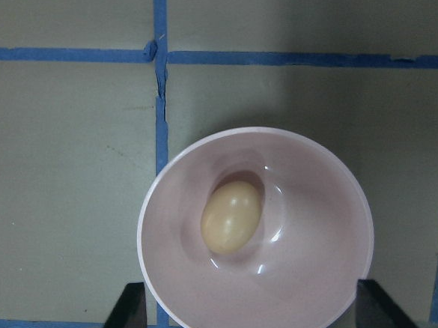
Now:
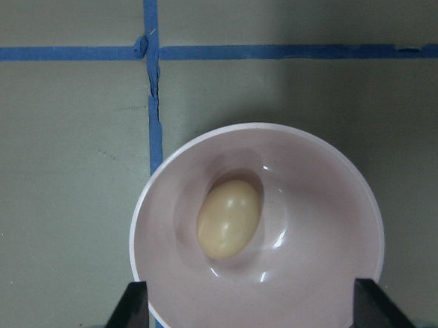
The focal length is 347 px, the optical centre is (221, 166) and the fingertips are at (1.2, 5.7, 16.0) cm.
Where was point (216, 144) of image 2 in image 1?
[220, 145]
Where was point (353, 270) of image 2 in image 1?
[345, 264]
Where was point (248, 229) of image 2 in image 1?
[250, 226]
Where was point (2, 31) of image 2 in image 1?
[18, 32]
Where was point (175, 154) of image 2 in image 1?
[181, 154]
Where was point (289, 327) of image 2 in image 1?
[283, 316]
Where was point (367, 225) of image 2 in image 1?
[358, 223]
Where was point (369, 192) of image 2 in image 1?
[361, 193]
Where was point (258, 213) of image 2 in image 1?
[259, 211]
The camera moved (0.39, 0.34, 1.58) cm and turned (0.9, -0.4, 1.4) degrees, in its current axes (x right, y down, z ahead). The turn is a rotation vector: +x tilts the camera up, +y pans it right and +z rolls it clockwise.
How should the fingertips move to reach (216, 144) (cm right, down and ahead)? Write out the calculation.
Same point in image 1: (220, 145)
Lens distortion: small
Without the rotation = (220, 145) rotated by (-0.9, 0.4, -1.4) degrees = (222, 150)
Disparity in x = 222 − 216 = 6 px, too small to triangulate
Estimated depth ≈ 21.3 cm
Right of the camera = (x − centre x) × depth ÷ focal length = (216 − 221) × 21.3 ÷ 347 = -0.3 cm
Down from the camera = (y − centre y) × depth ÷ focal length = (144 − 166) × 21.3 ÷ 347 = -1.4 cm
From the fingertips = (right, down, depth) − fingertips = (-0.3, -1.4, 21.3) − (1.2, 5.7, 16.0) = (-1.5, -7.1, 5.3) cm
Between the fingers? no
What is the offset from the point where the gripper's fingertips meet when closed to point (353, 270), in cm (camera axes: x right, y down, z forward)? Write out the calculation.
Same point in image 1: (345, 264)
Lens distortion: small
Without the rotation = (345, 264) rotated by (-0.9, 0.4, -1.4) degrees = (351, 267)
Disparity in y = 267 − 270 = -3 px, too small to triangulate
Estimated depth ≈ 22.0 cm
Right of the camera = (x − centre x) × depth ÷ focal length = (353 − 221) × 22.0 ÷ 347 = 8.4 cm
Down from the camera = (y − centre y) × depth ÷ focal length = (270 − 166) × 22.0 ÷ 347 = 6.6 cm
From the fingertips = (right, down, depth) − fingertips = (8.4, 6.6, 22.0) − (1.2, 5.7, 16.0) = (7.2, 0.9, 6.0) cm
Between the fingers? no
